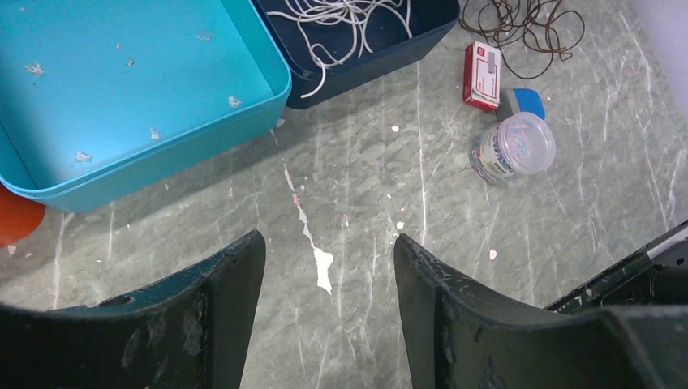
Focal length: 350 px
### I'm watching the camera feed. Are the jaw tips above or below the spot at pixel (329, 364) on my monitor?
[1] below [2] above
2

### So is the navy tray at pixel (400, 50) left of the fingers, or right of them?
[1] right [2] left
1

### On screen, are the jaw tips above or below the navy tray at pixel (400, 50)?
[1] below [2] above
1

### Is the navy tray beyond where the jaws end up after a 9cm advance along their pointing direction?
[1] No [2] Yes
2

